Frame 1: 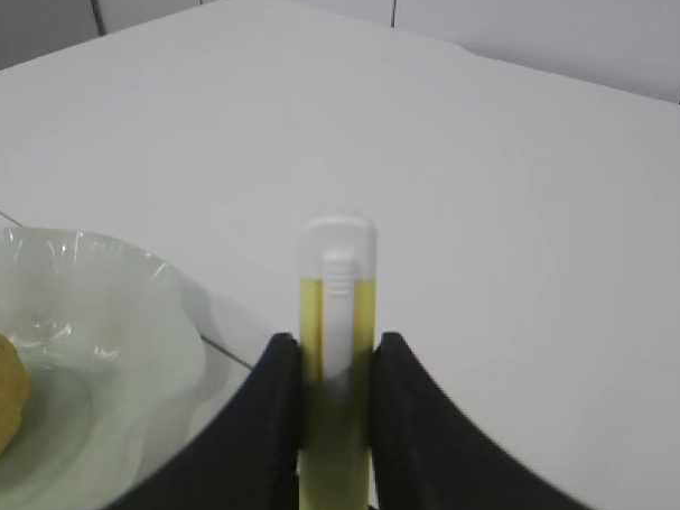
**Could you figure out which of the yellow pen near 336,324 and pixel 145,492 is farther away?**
yellow pen near 336,324

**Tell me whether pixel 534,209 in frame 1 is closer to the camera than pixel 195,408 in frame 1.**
no

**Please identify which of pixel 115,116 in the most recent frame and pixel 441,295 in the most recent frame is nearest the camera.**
pixel 441,295 in the most recent frame

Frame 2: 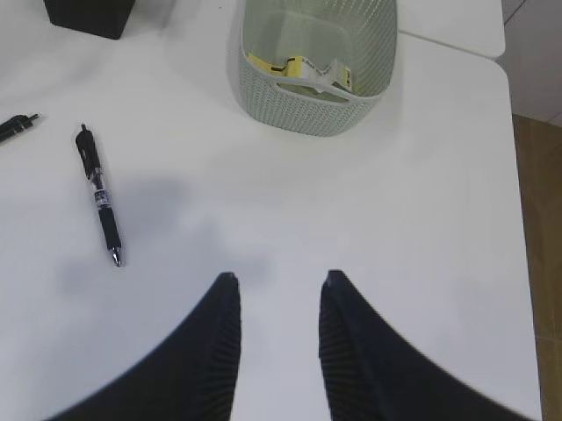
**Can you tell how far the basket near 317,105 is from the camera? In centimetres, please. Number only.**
40.5

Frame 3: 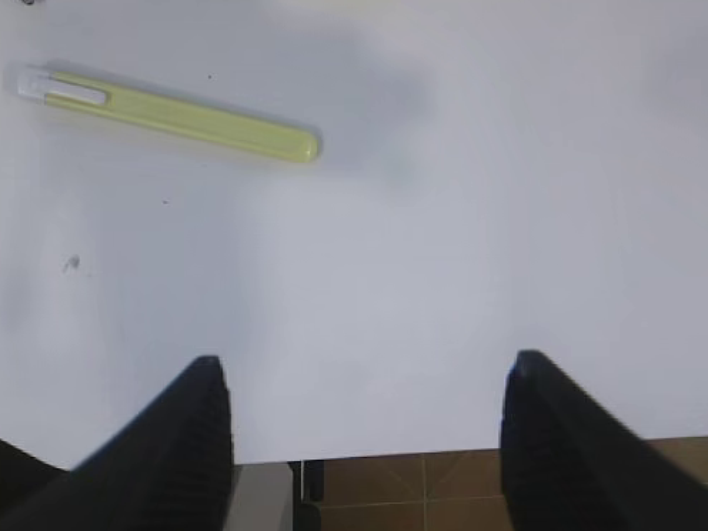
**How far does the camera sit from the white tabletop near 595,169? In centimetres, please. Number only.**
32.2

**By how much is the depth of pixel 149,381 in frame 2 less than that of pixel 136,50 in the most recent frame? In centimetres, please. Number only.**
23.9

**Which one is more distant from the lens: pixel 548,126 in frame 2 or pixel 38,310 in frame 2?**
pixel 548,126 in frame 2

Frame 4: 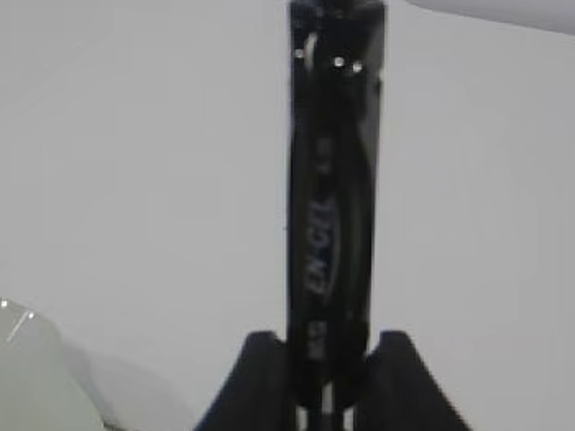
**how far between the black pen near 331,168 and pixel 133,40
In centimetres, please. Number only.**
66.4

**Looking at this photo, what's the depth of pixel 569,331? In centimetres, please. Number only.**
40.1

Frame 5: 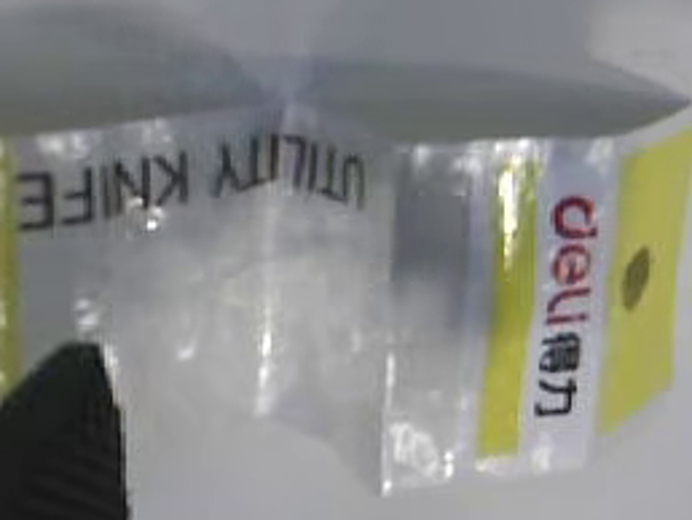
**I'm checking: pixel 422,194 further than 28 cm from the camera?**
no

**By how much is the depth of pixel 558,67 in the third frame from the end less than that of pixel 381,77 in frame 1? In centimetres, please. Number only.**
35.9

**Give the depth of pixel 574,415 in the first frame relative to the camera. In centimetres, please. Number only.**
31.5

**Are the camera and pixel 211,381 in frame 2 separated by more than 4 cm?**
yes

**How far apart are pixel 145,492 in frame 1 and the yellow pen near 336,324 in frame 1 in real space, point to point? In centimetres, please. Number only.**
4.9

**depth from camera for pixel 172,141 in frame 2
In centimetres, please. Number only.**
43.7

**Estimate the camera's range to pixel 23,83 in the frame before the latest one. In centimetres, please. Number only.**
65.3

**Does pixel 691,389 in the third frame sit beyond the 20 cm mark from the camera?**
yes

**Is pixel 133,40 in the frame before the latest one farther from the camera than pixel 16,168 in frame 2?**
yes

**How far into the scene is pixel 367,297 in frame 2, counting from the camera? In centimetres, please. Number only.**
40.8

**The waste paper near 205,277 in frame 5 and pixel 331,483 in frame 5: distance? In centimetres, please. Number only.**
3.4

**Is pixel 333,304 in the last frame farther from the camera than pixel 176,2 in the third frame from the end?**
no

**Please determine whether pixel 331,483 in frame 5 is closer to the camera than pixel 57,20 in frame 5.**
no

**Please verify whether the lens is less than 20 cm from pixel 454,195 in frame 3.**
no

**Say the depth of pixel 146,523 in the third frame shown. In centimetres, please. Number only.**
8.0

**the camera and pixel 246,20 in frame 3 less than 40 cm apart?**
yes

